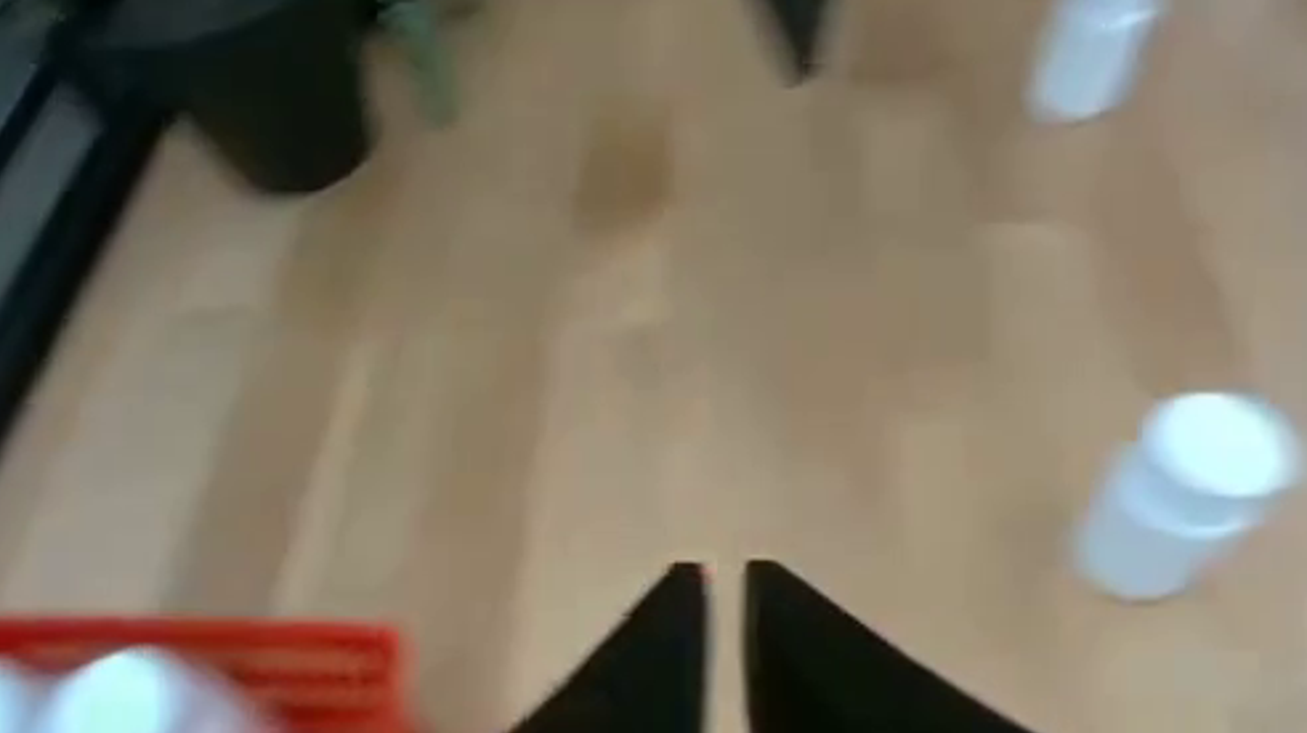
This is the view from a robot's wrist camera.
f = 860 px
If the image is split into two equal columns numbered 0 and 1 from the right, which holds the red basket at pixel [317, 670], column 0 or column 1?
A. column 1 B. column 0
A
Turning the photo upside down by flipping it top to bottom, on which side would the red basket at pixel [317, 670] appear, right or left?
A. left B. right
A
